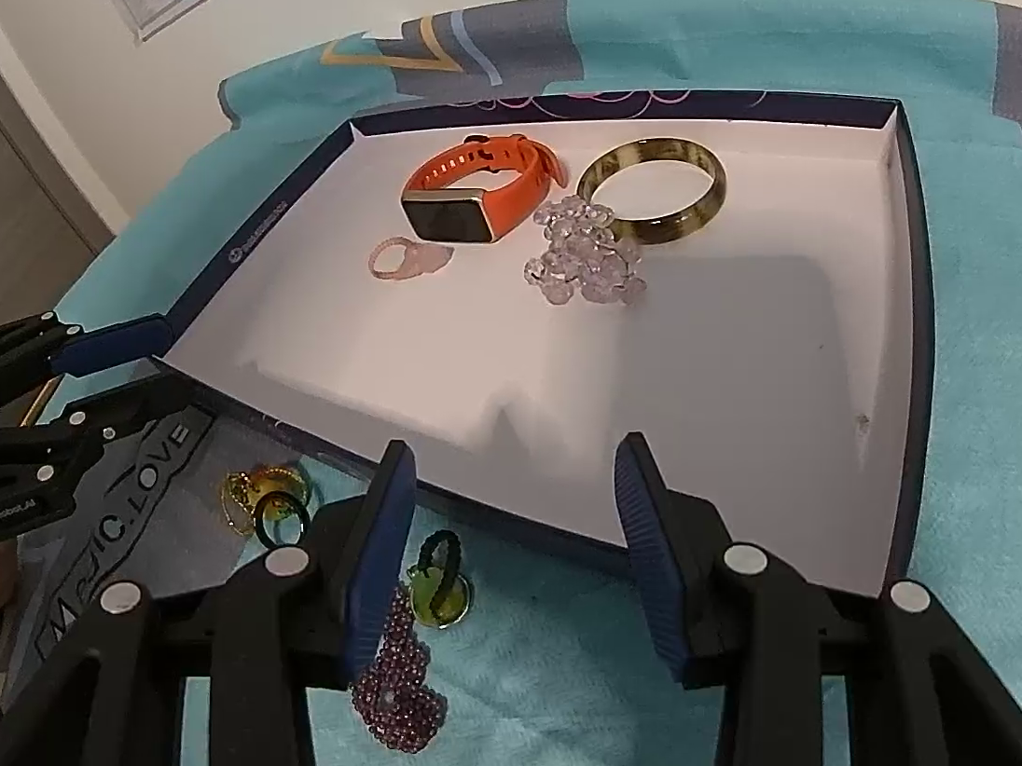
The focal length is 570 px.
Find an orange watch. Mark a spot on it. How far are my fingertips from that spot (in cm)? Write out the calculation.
Where the fingertips would meet: pixel (516, 469), depth ≈ 12.9 cm
Orange watch: pixel (444, 212), depth ≈ 23.6 cm
Forward = object depth - fingertip depth = 23.6 - 12.9 = 10.7 cm
Right of the fingertips ≈ -2.9 cm
Down from the fingertips ≈ -7.8 cm
Total distance = sqrt(forward^2 + right^2 + down^2) = sqrt(10.7^2 + (-2.9)^2 + (-7.8)^2) = 13.6 cm
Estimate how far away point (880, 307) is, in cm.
15.6
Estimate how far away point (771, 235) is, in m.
0.191
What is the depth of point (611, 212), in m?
0.203
